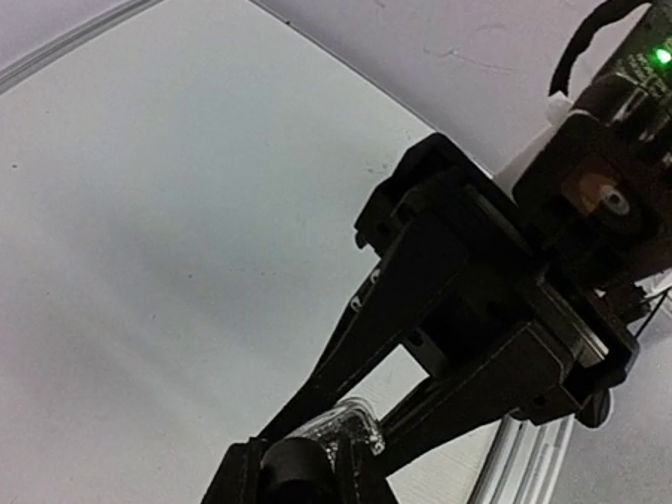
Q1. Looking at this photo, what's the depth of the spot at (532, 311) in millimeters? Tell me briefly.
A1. About 136 millimeters.

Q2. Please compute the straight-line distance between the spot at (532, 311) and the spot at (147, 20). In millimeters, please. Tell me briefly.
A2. It comes to 691 millimeters.

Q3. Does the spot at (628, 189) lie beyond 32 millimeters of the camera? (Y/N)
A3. Y

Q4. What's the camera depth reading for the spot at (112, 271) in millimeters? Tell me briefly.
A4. 459 millimeters, roughly.

